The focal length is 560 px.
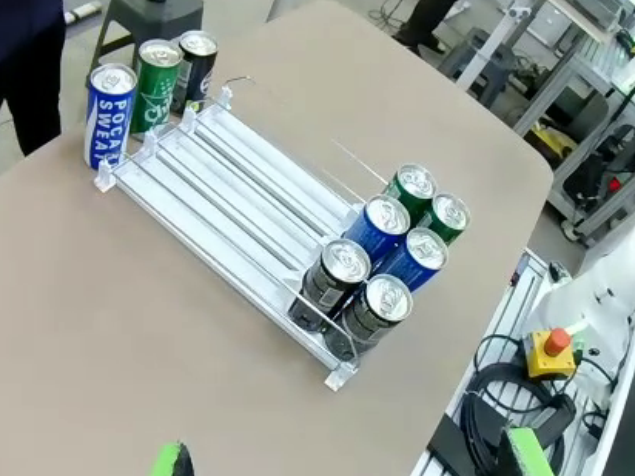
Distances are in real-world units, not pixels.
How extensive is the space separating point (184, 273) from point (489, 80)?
7.211ft

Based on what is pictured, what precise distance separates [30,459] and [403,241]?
0.436 meters

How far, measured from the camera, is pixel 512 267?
0.840 meters

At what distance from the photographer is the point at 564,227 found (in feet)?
8.294

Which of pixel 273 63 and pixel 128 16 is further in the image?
pixel 128 16

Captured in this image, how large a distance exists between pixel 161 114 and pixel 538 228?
7.126 feet

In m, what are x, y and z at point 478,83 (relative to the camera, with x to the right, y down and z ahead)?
(0.784, -0.763, 2.597)

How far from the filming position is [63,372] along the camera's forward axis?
0.505m

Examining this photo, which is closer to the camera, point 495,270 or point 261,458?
point 261,458

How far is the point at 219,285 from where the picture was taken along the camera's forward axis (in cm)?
62.8

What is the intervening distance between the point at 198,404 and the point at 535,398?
628 mm

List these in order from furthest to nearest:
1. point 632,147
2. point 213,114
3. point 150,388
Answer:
point 632,147 > point 213,114 > point 150,388

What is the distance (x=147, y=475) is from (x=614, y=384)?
903 millimetres

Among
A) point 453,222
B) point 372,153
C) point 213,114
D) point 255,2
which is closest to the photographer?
point 453,222

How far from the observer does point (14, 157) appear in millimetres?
1610

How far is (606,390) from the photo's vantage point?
3.135ft

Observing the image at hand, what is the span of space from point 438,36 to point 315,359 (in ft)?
8.802

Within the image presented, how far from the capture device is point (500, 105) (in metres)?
2.705

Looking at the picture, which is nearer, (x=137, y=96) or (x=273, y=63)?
(x=137, y=96)

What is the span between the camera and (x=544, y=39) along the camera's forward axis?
300.7 centimetres

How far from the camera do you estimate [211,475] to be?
19.87 inches

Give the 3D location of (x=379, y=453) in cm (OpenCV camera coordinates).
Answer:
(7.0, 23.7, 58.4)

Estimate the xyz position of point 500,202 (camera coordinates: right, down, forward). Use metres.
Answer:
(0.311, -0.064, 0.921)
